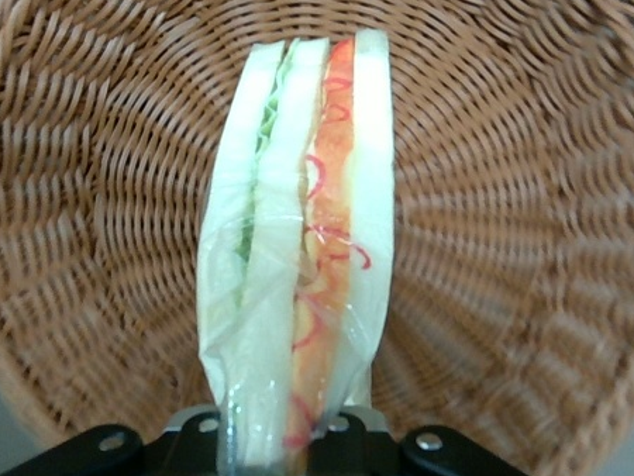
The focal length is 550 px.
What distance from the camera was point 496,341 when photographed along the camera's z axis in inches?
9.85

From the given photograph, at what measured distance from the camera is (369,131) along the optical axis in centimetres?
14.3

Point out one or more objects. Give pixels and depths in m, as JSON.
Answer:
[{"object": "woven bowl", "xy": [552, 144], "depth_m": 0.235}, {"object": "wedge", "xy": [300, 286], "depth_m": 0.126}]

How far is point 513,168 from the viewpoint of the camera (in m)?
0.238

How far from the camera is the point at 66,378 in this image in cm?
24.5

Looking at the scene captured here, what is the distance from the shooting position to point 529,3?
207 millimetres

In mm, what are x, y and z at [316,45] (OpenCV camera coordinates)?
(0, -59, 164)

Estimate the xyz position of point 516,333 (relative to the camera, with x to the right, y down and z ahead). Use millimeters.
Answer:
(91, 43, 249)

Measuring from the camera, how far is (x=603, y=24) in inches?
7.47

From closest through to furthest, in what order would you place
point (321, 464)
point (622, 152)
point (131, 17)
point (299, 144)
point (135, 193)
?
1. point (321, 464)
2. point (299, 144)
3. point (622, 152)
4. point (131, 17)
5. point (135, 193)

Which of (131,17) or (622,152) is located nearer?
(622,152)

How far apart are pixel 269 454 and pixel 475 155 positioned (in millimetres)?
169

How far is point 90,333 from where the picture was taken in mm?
258

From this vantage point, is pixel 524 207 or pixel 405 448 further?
pixel 524 207

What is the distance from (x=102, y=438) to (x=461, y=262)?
17.4 cm

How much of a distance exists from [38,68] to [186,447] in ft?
0.590

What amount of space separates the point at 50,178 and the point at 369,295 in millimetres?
181

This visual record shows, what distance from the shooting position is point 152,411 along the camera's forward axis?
0.850ft
